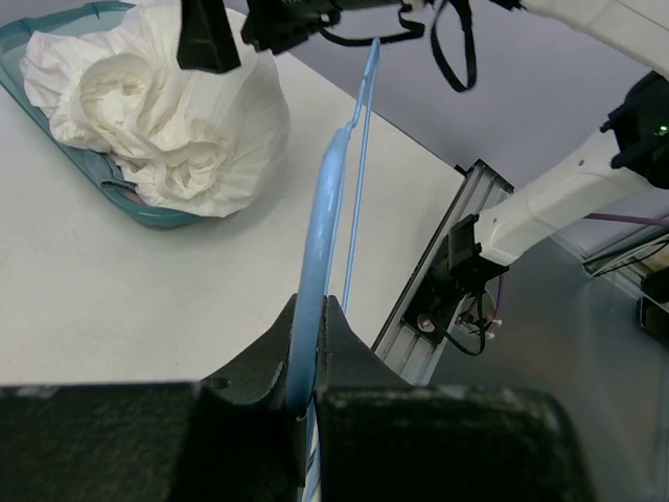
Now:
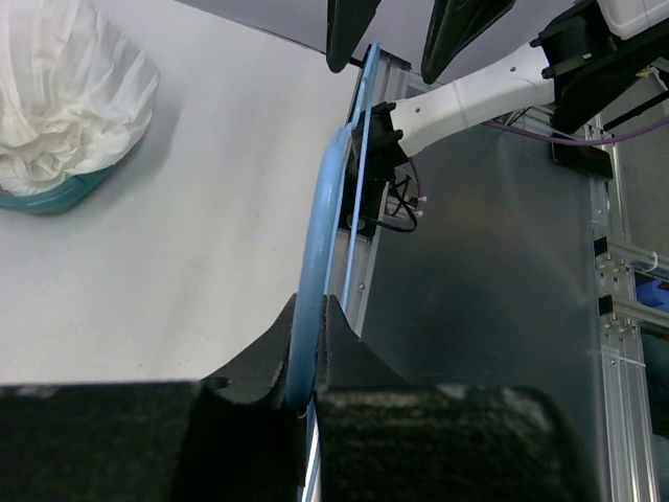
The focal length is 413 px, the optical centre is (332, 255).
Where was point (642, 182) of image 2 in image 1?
out of view
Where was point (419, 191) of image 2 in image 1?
[495, 314]
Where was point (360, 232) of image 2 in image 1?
[426, 334]
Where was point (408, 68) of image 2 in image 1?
[510, 191]
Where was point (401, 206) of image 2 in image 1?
[474, 322]
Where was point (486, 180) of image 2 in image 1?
[565, 323]
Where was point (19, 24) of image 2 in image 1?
hidden
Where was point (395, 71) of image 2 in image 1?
[497, 190]
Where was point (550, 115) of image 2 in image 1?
[642, 278]
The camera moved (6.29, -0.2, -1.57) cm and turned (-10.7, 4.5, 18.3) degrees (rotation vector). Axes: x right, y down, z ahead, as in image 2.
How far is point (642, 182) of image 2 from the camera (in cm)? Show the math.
Same point in image 1: out of view, so can't triangulate
Depth by eye ~ 210.4 cm
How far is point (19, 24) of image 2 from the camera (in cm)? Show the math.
Same point in image 1: hidden, so can't triangulate
Depth by eye ~ 43.6 cm
